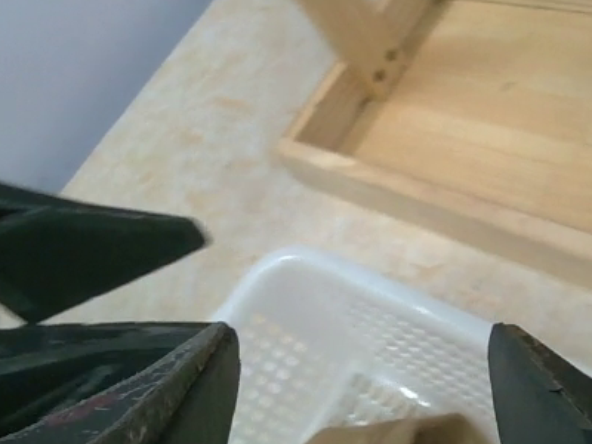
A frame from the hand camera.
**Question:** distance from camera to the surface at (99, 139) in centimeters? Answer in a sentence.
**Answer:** It's about 82.4 cm away.

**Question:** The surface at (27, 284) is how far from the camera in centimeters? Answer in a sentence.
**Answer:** I'd say 24.2 cm.

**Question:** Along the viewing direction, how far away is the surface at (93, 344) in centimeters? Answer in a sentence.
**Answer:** The depth is 19.0 cm.

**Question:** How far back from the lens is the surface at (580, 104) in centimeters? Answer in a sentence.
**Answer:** It's about 45.8 cm away.

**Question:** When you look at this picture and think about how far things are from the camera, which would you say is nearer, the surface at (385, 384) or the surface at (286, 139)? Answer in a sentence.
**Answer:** The surface at (385, 384) is nearer.

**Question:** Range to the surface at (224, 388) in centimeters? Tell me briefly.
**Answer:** Around 13.6 cm.

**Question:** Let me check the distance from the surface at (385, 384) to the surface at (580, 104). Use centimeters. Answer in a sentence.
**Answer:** I'd say 25.2 cm.

